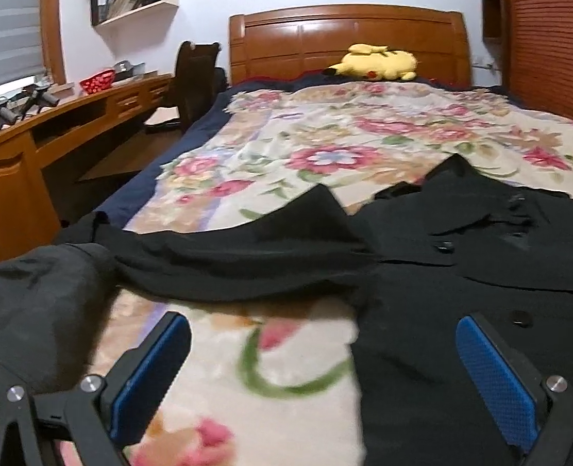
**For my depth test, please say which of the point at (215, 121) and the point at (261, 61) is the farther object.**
point at (261, 61)

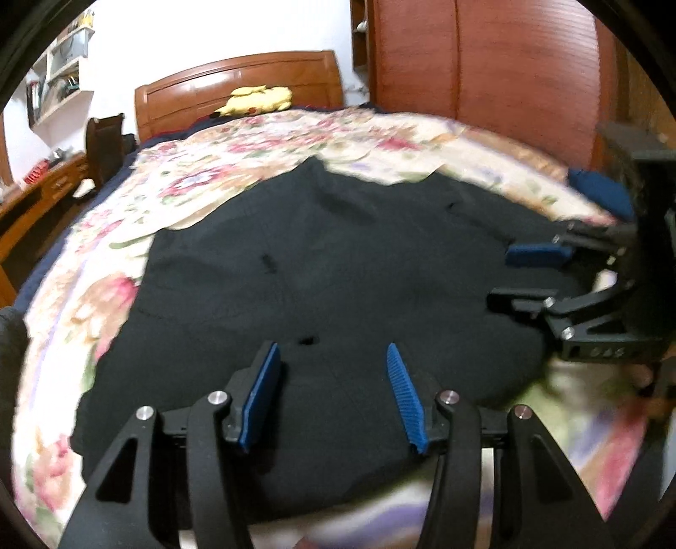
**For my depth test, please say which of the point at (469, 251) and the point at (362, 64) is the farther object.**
point at (362, 64)

